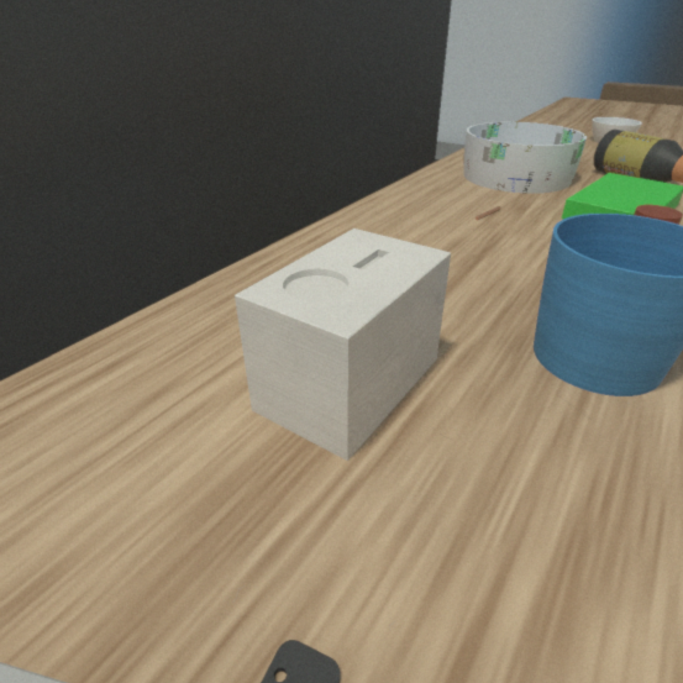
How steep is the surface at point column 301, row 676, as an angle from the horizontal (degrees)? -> 0
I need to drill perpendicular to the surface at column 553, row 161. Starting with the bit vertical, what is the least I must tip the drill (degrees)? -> 88
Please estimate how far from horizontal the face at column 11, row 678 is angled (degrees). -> 0
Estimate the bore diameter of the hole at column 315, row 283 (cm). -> 3.1
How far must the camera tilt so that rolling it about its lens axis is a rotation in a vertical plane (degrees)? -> 35
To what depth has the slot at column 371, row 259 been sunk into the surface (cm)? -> 0.4
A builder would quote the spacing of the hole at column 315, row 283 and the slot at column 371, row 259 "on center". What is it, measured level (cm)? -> 3.8
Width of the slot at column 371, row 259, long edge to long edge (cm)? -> 0.7
